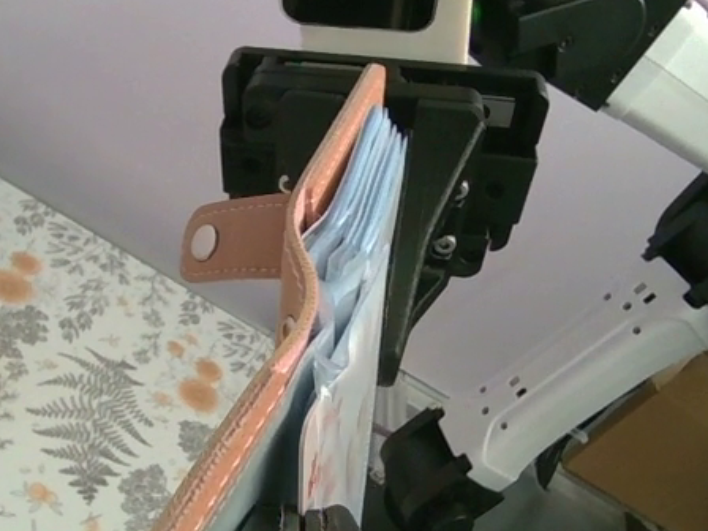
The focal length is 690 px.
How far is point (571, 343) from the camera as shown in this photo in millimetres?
492

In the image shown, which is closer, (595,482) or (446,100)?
(446,100)

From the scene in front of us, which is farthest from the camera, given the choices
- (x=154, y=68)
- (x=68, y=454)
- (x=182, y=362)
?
(x=154, y=68)

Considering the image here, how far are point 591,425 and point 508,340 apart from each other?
0.500ft

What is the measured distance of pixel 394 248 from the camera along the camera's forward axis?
6.93 inches

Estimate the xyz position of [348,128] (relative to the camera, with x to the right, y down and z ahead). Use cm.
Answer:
(-0.1, -2.7, 13.8)

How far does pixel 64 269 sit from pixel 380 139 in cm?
57.3

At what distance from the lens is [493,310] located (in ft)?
2.74

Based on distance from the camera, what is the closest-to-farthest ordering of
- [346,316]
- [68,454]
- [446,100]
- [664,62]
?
[346,316] < [446,100] < [664,62] < [68,454]

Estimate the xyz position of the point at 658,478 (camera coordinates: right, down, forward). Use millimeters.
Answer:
(394, 278, 916)

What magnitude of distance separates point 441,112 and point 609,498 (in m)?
0.88

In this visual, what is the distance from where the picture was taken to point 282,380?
90 mm

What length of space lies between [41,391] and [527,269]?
1.771ft

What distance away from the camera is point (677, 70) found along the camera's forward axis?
318mm

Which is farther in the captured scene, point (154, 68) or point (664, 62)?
point (154, 68)

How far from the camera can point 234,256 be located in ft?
0.57

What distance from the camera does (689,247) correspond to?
0.47 meters

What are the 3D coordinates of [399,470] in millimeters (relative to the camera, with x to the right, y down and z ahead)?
(34, 158, 526)

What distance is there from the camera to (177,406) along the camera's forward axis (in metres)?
0.59

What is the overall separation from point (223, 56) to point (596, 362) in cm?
47.5

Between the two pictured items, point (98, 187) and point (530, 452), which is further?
point (98, 187)

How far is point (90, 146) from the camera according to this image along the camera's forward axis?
0.76 meters

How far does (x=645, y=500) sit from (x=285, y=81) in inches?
35.78
